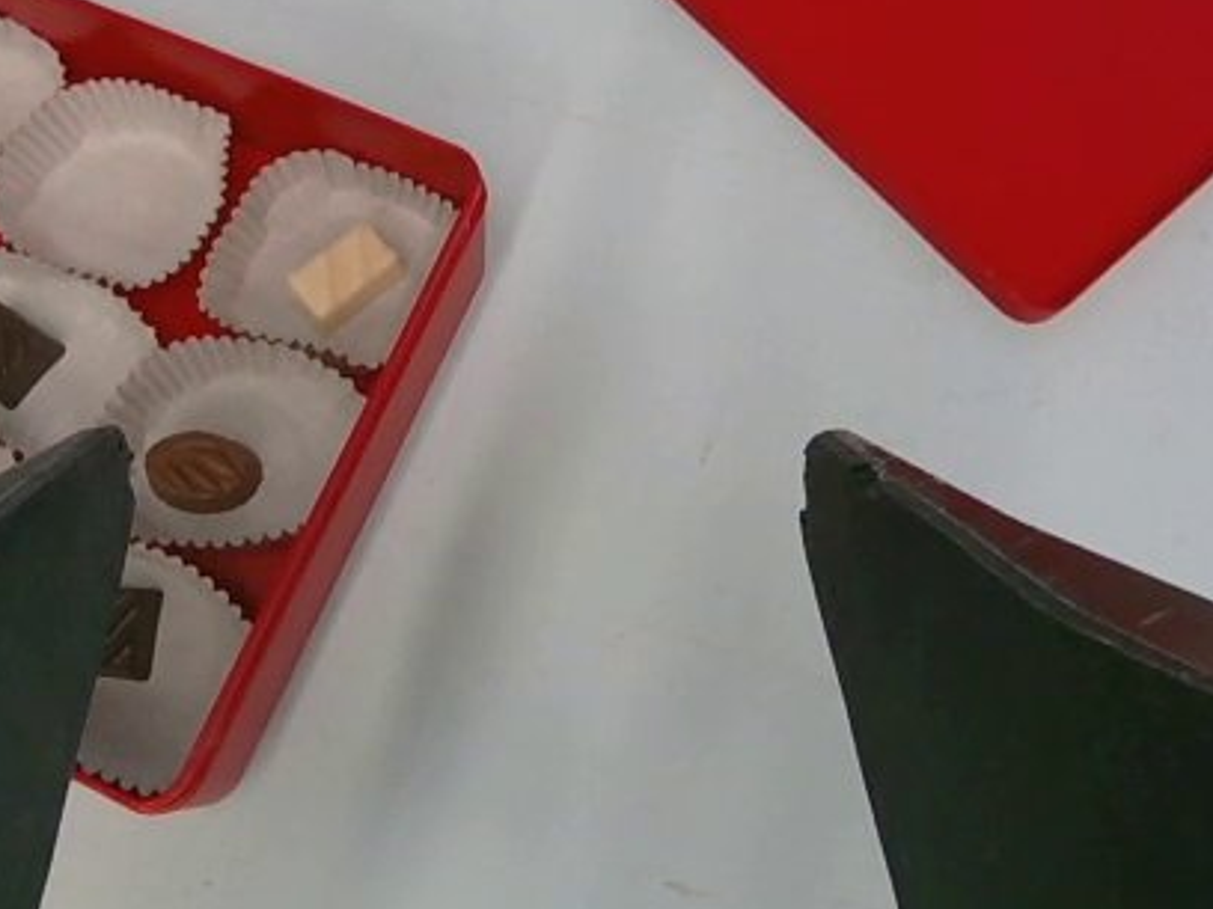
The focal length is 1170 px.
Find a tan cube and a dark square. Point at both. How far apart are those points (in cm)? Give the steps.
Tan cube: pixel (355, 268), depth ≈ 37.7 cm
Dark square: pixel (4, 357), depth ≈ 37.0 cm
Gap across the image ≈ 11.5 cm
Depth gap = 37.7 − 37.0 = 0.7 cm
Total distance = √(gap across the image² + depth gap²) = √(11.5² + 0.7²) = 11.5 cm
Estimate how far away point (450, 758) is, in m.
0.339
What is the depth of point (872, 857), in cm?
32.9
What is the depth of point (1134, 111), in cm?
41.5
